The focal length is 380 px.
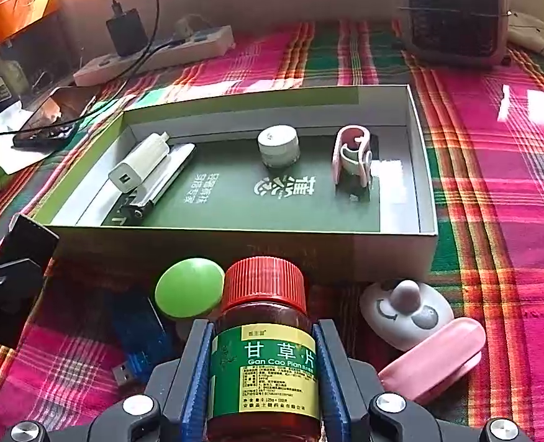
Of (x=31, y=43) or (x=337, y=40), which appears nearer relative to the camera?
(x=337, y=40)

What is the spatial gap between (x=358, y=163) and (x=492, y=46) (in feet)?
0.805

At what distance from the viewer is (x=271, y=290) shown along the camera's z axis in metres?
0.112

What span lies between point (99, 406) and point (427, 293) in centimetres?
16.2

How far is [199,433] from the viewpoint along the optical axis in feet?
0.269

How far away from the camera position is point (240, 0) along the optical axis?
54.0 cm

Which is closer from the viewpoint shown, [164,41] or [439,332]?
[439,332]

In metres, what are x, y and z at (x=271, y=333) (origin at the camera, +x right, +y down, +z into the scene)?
(0.000, 0.030, 0.099)

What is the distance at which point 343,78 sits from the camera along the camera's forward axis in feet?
1.190

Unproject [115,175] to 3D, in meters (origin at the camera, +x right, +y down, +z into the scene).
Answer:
(-0.117, -0.035, 0.267)

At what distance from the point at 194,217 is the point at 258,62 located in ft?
0.901

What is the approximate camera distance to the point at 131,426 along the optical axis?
69 millimetres

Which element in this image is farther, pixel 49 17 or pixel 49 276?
pixel 49 17

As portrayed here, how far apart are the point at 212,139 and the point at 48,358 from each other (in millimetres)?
208

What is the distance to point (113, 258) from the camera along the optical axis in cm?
21.4

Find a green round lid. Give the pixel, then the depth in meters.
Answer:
[189, 285], 0.165 meters

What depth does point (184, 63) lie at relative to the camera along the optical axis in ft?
1.615

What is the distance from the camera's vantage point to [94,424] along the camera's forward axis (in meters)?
0.067
